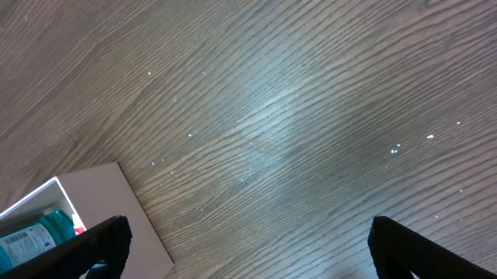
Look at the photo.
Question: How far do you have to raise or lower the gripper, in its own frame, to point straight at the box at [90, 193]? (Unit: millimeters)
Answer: 127 down

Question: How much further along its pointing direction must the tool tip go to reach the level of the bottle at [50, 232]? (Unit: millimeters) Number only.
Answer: 217

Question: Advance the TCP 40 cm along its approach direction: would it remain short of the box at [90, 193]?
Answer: no

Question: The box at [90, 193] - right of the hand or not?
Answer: no

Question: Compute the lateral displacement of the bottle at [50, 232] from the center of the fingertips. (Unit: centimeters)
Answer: 30.5 to the left

